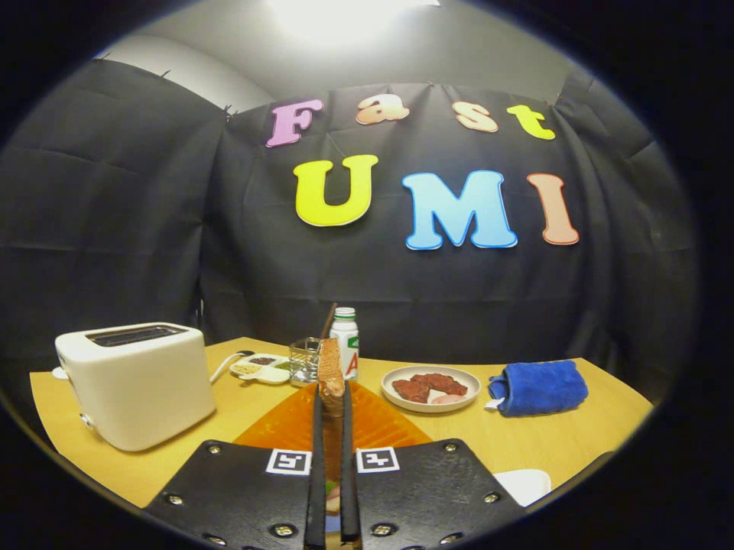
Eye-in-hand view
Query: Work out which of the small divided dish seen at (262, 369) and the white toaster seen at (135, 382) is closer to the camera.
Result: the white toaster
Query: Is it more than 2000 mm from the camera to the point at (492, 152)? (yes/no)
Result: no
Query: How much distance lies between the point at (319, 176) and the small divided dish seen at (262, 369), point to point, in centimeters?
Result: approximately 78.7 cm
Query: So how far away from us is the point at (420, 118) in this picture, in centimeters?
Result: approximately 80.4 cm
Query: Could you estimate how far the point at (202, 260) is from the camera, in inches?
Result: approximately 37.6 in
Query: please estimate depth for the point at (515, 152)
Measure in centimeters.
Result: approximately 70.1 cm
